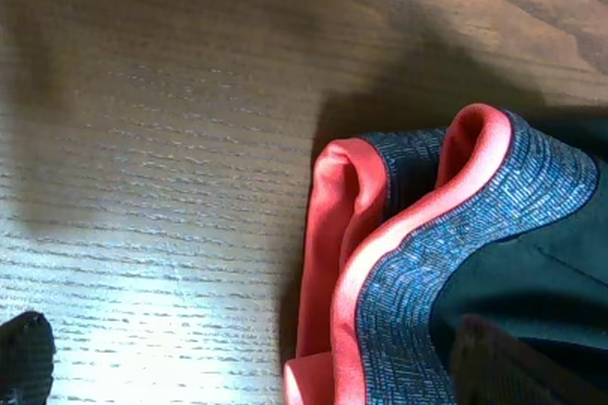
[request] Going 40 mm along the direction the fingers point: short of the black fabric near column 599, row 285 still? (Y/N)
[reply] Y
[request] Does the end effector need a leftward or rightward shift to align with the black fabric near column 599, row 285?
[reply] Going by the photo, right.
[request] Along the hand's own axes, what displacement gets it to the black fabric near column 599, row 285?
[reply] Shift 142 mm right, 55 mm down and 82 mm forward.
